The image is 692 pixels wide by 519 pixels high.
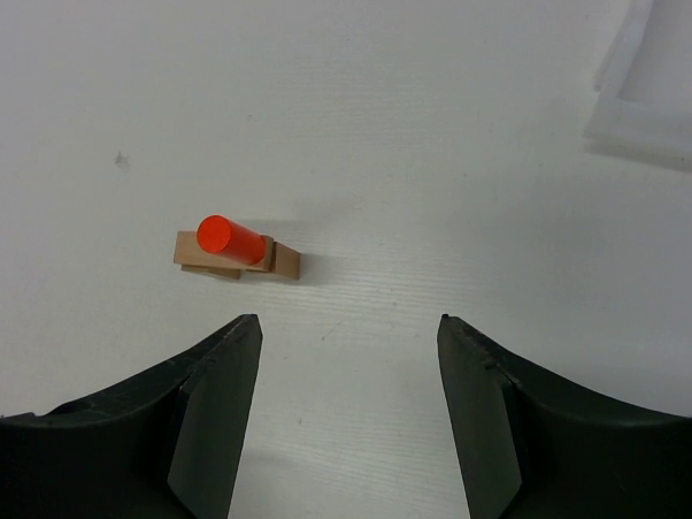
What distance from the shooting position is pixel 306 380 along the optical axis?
36.4cm

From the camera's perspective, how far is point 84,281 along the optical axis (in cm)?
43.4

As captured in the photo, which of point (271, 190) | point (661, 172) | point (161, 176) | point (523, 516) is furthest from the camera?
point (161, 176)

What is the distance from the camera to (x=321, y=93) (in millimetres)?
399

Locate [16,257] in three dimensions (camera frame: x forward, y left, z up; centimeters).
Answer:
(46.1, 33.9, 0.2)

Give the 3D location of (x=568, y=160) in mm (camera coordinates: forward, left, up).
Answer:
(338, -167, 74)

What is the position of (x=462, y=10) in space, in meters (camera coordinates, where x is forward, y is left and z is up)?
(0.377, -0.098, 0.208)

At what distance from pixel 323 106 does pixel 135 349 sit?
276 mm

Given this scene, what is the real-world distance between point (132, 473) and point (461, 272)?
304mm

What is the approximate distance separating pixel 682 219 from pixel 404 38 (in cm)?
25.6

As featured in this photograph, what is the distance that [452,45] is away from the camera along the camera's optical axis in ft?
1.231

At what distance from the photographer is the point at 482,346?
0.109 m

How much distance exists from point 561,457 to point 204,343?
0.085 m

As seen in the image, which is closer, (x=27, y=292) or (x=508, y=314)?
(x=508, y=314)

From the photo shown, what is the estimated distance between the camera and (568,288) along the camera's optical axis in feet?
1.064

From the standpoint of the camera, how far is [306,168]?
1.286 ft

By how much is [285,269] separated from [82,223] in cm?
23.8

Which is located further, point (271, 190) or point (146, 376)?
point (271, 190)

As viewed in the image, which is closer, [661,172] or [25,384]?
[661,172]

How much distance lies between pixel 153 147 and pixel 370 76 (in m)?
0.219

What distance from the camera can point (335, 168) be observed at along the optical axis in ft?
1.264

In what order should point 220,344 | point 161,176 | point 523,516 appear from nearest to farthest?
1. point 523,516
2. point 220,344
3. point 161,176

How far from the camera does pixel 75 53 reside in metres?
0.483
